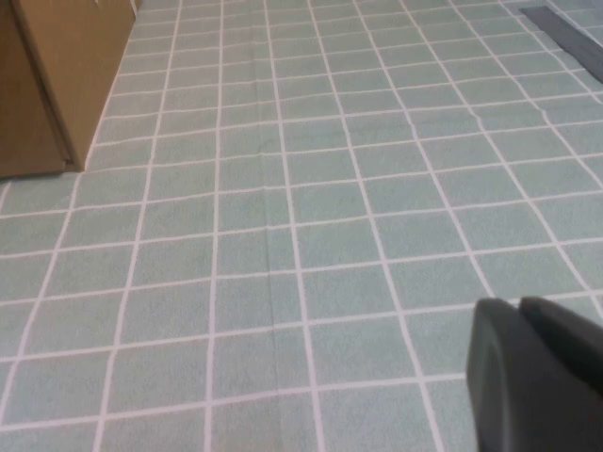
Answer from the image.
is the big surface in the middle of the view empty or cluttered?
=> it's empty, with nothing sitting on the middle of it.
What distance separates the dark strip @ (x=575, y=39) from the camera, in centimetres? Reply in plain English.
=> It's about 49.4 cm away.
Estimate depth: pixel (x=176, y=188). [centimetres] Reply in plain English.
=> Roughly 35.5 cm.
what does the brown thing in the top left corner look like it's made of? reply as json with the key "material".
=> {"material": "wood or cardboard"}
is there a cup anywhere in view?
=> no, there's no cup
